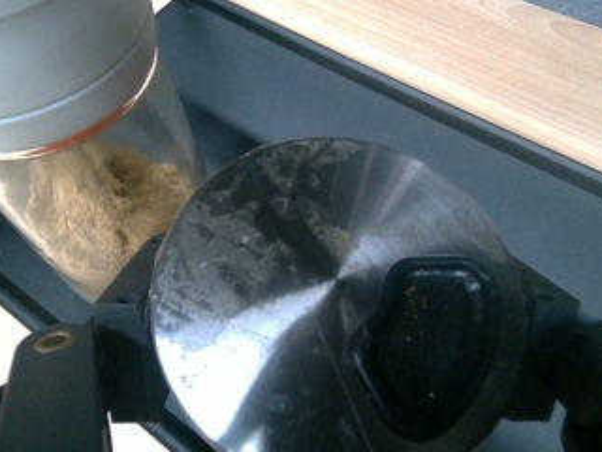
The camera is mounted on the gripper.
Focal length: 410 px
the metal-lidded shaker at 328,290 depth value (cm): 7
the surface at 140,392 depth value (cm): 7
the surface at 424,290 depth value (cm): 7
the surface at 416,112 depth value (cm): 24
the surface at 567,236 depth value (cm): 20
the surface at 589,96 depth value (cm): 26
